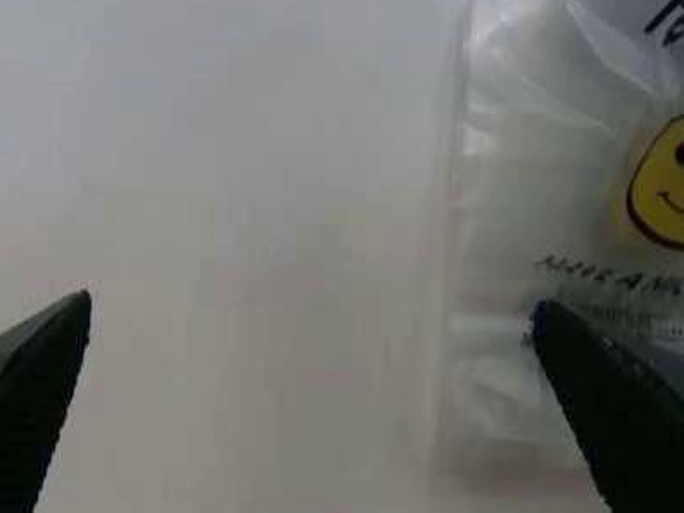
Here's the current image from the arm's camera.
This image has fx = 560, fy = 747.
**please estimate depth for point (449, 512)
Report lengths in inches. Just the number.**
20.8

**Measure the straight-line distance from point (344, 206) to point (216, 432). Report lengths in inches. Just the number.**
7.4

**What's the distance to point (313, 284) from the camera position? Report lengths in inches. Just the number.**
18.8

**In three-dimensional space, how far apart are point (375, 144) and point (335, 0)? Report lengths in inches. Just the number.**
3.4

